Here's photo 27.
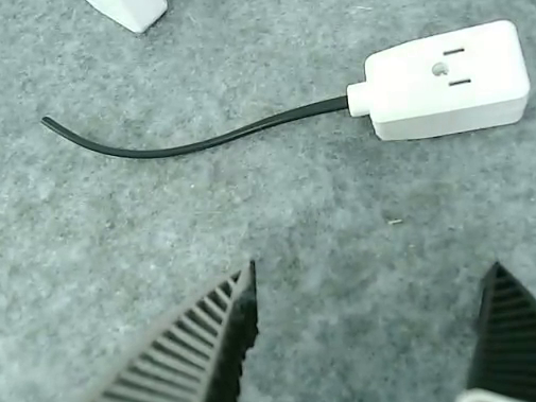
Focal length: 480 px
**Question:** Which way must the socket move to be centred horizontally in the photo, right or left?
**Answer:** left

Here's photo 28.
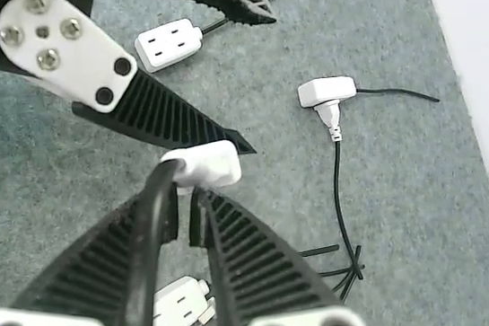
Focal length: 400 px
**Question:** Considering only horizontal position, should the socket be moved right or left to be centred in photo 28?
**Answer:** right

